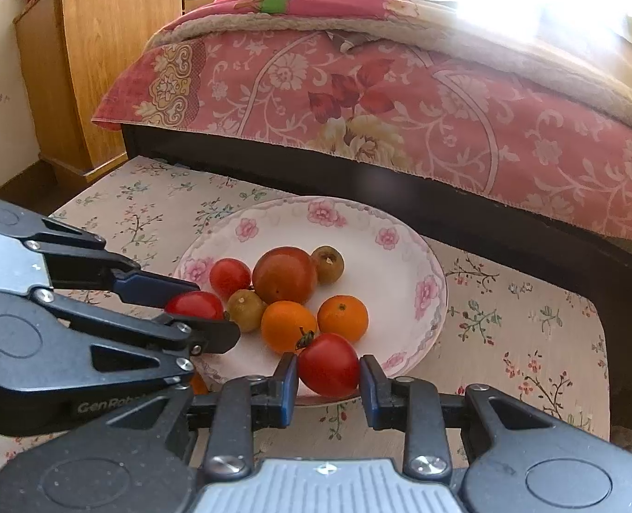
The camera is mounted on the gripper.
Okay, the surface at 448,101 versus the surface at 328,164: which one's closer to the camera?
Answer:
The surface at 448,101 is in front.
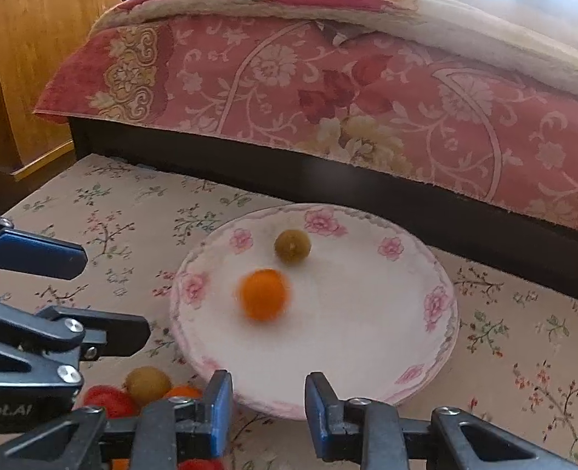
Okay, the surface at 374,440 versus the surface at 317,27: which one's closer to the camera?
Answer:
The surface at 374,440 is in front.
